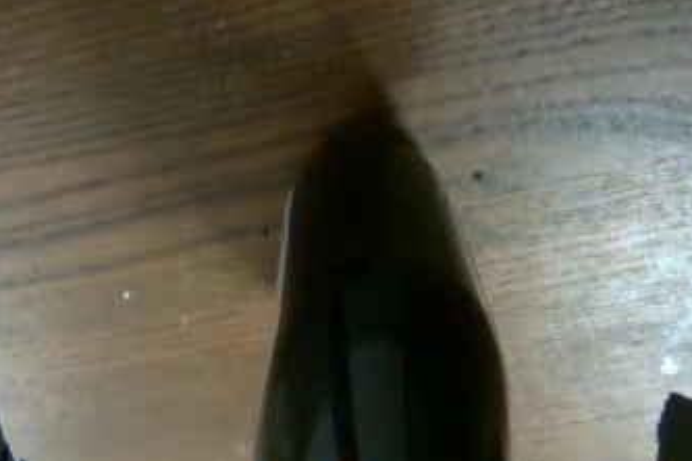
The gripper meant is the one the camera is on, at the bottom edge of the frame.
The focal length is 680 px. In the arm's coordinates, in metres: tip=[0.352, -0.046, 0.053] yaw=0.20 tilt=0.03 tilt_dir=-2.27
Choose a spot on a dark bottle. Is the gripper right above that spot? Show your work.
Dark bottle: pixel (383, 441)
Spot straight below the gripper: (312, 235)
Error right in the picture ≈ 0.009 m
Error up in the picture ≈ 0.014 m (measured parallel to the ground, though from here the point appears below the landing spot)
Picture right, in the arm's axes = (cos(yaw), sin(yaw)) = (cos(0.20), sin(0.20)) = (0.980, 0.199)
Picture up, in the arm's axes = (-sin(yaw), cos(yaw)) = (-0.199, 0.980)
Move = error right * picture right + error up * picture up = 0.009 * (0.980, 0.199) + 0.014 * (-0.199, 0.980) = (0.006, 0.016) m
New position = tip + move = (0.352, -0.046) + (0.006, 0.016) = (0.358, -0.030) m
Length of the move = sqrt(0.006^2 + 0.016^2) = 0.017 m
Lined up (within 0.02 m)? 0.017 < 0.02, so yes
